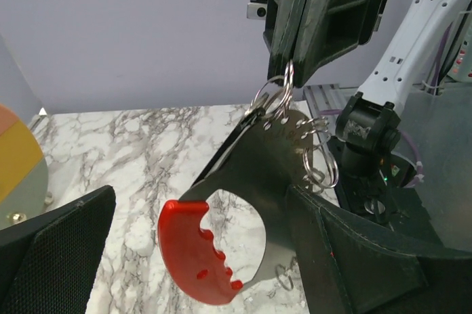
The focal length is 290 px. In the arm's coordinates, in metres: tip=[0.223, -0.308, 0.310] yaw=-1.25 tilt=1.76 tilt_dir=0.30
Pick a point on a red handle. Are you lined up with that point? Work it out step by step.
Red handle: at (200, 273)
Going straight down, the gripper lands: below the picture
Offset right in the picture ≈ -0.002 m
Offset up in the picture ≈ -0.032 m (measured in the arm's xy plane; from this camera angle, the point appears above the landing spot)
Picture right, in the arm's axes = (cos(yaw), sin(yaw)) = (cos(-1.25), sin(-1.25)) = (0.315, -0.949)
Picture up, in the arm's axes = (-sin(yaw), cos(yaw)) = (0.949, 0.315)
Move = offset right × picture right + offset up × picture up = -0.002 × (0.315, -0.949) + (-0.032) × (0.949, 0.315) = (-0.031, -0.008) m
Target = tip + move = (0.223, -0.308) + (-0.031, -0.008) = (0.192, -0.316) m
Length of the move = √((-0.031)² + (-0.008)²) = 0.032 m
Lined up (within 0.02 m)? 0.032 ≥ 0.02, so no
